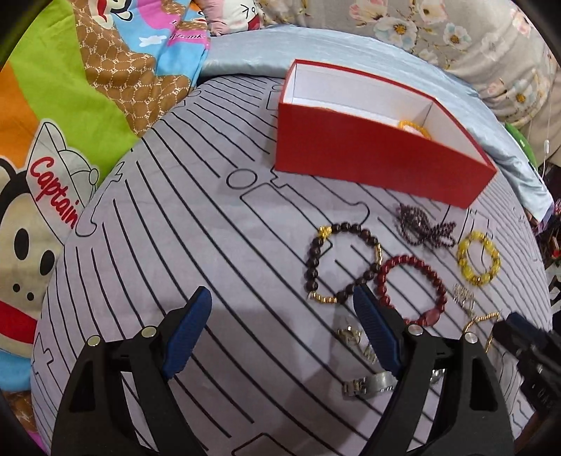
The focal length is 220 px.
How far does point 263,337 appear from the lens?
0.115 meters

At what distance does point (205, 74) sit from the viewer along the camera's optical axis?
32.1cm

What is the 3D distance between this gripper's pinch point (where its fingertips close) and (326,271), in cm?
3.3

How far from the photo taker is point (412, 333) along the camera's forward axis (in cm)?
6.5

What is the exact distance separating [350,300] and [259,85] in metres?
0.347

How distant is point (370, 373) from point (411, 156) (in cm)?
16.4

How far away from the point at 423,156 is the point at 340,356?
0.164m

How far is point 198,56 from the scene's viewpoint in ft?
0.994

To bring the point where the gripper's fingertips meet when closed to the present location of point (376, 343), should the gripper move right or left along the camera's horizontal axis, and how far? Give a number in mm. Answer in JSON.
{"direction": "right", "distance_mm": 42}

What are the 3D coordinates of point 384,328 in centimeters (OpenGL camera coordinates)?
(4.2, -4.1, -7.4)

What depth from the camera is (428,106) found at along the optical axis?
243 mm

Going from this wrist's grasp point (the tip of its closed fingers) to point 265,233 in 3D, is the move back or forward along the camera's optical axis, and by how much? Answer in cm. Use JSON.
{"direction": "forward", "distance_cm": 2.2}

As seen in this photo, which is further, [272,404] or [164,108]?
[164,108]

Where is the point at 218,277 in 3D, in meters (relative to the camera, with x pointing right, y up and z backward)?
(-0.040, -0.032, -0.132)

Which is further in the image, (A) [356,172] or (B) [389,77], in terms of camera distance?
(B) [389,77]

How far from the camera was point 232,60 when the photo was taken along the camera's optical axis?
0.305 m

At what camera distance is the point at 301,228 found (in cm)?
15.6

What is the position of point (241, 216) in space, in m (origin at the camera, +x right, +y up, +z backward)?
(-0.029, 0.008, -0.158)

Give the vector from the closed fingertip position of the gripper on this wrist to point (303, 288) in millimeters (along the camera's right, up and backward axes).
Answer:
(14, -4, -2)

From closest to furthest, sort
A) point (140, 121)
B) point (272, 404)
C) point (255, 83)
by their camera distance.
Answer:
1. point (272, 404)
2. point (140, 121)
3. point (255, 83)

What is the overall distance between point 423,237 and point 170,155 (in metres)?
0.253

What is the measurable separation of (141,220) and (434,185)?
26.5 centimetres

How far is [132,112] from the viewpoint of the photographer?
0.253m

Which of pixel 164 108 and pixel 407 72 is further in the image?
pixel 407 72

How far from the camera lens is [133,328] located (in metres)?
0.106

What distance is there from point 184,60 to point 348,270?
17.44 inches

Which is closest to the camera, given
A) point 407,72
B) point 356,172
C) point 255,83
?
point 356,172
